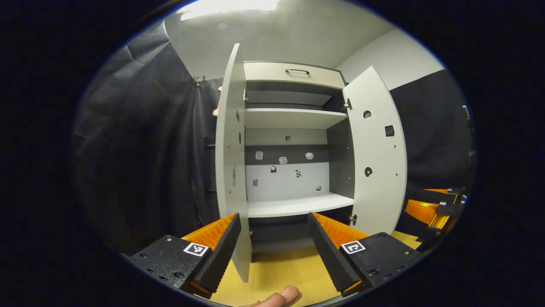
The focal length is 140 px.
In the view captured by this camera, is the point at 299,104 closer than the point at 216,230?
No

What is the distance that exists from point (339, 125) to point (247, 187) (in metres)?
0.598

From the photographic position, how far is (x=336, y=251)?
2.43 inches

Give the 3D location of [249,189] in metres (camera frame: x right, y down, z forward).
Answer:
(-0.118, 0.205, 0.698)

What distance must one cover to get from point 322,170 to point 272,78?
23.63 inches

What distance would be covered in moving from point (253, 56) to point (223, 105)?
5.847ft

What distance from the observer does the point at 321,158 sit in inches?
29.36

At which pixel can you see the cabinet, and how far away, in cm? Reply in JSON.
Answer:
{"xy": [294, 76], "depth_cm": 47.9}

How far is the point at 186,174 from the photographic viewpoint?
691mm

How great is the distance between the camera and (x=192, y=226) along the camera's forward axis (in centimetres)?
62.7

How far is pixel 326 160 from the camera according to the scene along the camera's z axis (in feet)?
2.448

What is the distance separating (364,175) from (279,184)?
0.436 m

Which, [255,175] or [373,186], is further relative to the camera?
[255,175]

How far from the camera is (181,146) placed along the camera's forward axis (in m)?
0.660

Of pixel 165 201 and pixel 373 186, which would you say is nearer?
pixel 373 186

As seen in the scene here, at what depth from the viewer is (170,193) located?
1.731 feet

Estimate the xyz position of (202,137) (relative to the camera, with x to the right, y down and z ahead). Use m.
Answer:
(-0.441, -0.133, 0.775)

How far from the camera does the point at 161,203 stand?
17.12 inches
